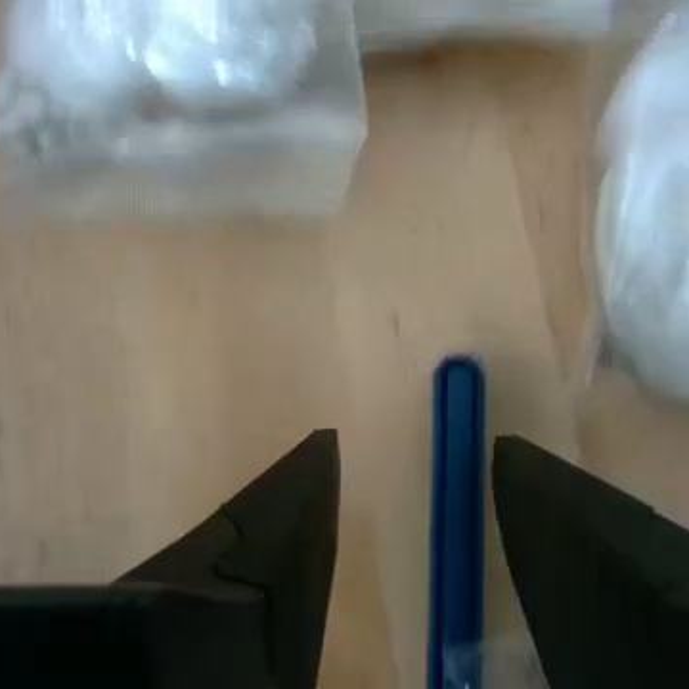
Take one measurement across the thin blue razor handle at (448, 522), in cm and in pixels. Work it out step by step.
Actual size ≈ 1.0 cm
Edge pixels: (430, 522), (482, 522)
Apparent size = 482 − 430 = 52 px
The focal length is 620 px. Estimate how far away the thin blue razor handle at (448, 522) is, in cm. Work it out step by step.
Depth = focal length × actual size ÷ apparent size = 620 × 1.0 ÷ 52 = 11.9 cm
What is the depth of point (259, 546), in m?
0.066
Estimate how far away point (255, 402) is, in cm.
13.2
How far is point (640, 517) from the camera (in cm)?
7.4
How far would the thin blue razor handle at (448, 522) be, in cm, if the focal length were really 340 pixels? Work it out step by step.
Depth = focal length × actual size ÷ apparent size = 340 × 1.0 ÷ 52 = 6.5 cm
